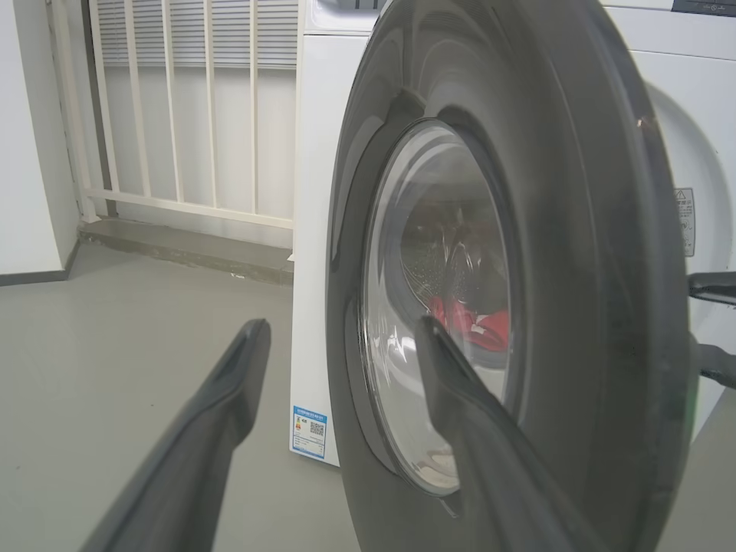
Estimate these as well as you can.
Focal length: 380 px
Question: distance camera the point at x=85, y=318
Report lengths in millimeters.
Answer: 1157

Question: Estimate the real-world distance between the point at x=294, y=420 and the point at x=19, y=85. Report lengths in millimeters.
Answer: 1476

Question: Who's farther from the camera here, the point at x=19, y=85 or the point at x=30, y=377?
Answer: point at x=19, y=85

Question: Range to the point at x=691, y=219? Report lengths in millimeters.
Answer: 438

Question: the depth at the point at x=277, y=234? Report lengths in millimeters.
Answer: 1625

